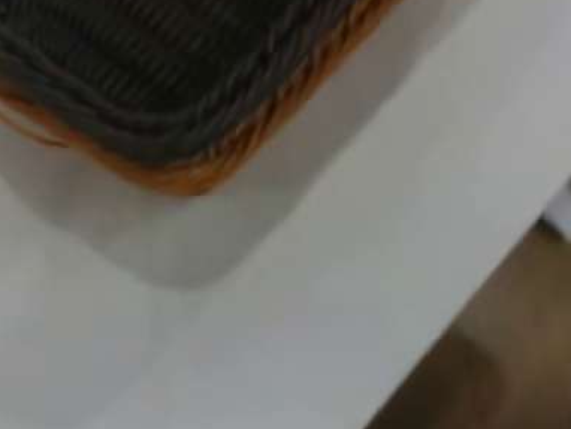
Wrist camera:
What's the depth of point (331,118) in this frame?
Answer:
Around 48.4 cm
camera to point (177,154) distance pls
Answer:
Around 34.6 cm
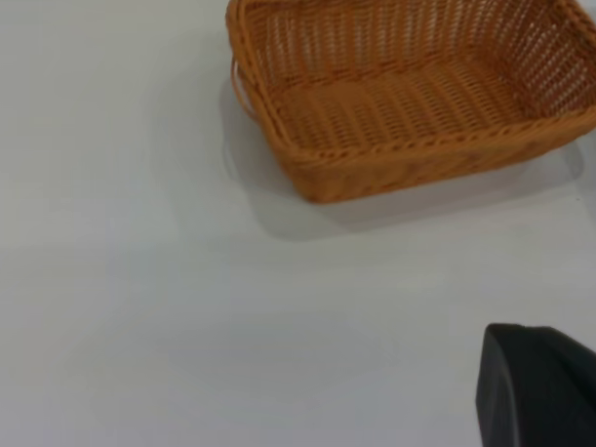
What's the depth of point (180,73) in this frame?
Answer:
Around 57.8 cm
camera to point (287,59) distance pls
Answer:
Around 55.4 cm
